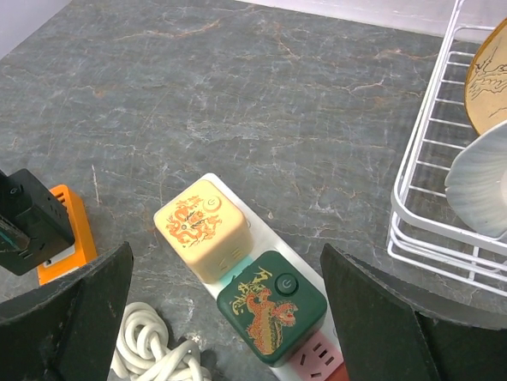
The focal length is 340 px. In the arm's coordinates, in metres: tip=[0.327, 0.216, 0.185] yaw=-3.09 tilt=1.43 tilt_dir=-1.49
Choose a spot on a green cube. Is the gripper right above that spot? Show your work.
Green cube: pixel (271, 307)
Where the gripper would land: (249, 304)
Error right in the image ≈ 0.014 m
Error up in the image ≈ -0.003 m
Image right, in the arm's axes = (cos(yaw), sin(yaw)) = (cos(-3.09), sin(-3.09)) = (-0.999, -0.052)
Image up, in the arm's axes = (-sin(yaw), cos(yaw)) = (0.052, -0.999)
Move = error right × image right + error up × image up = 0.014 × (-0.999, -0.052) + (-0.003) × (0.052, -0.999) = (-0.014, 0.002) m
Target = tip + move = (0.327, 0.216) + (-0.014, 0.002) = (0.313, 0.218) m
Length of the move = √((-0.014)² + 0.002²) = 0.014 m
Lined up (within 0.02 m)? 0.014 < 0.02, so yes
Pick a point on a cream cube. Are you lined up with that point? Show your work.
Cream cube: pixel (201, 227)
Where the gripper would land: (249, 304)
Error right in the image ≈ -0.034 m
Error up in the image ≈ 0.058 m
Image right, in the arm's axes = (cos(yaw), sin(yaw)) = (cos(-3.09), sin(-3.09)) = (-0.999, -0.052)
Image up, in the arm's axes = (-sin(yaw), cos(yaw)) = (0.052, -0.999)
Move = error right × image right + error up × image up = -0.034 × (-0.999, -0.052) + 0.058 × (0.052, -0.999) = (0.037, -0.056) m
Target = tip + move = (0.327, 0.216) + (0.037, -0.056) = (0.364, 0.160) m
Length of the move = √(0.037² + (-0.056)²) = 0.067 m
Lined up (within 0.02 m)? 0.067 ≥ 0.02, so no
